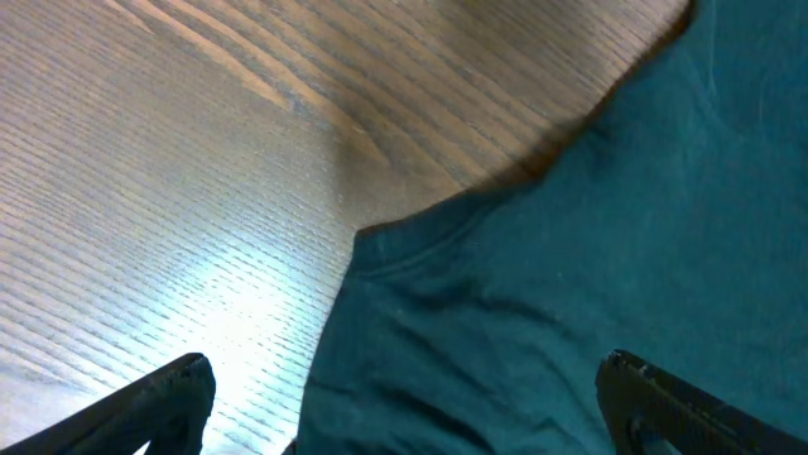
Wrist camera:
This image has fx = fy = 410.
the garment located at (638, 254) distance (gripper tips) - 8.5 in
